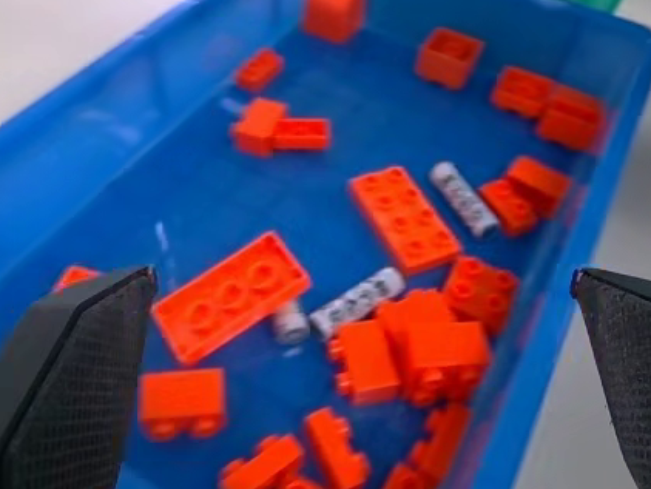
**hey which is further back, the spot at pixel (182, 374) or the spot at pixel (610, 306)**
the spot at pixel (182, 374)

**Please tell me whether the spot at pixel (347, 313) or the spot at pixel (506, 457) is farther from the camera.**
the spot at pixel (347, 313)

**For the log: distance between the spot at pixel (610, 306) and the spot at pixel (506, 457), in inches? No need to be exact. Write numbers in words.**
four inches

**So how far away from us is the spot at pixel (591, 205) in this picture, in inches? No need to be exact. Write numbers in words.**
ten inches

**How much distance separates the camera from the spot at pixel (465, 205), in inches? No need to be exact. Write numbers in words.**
twelve inches

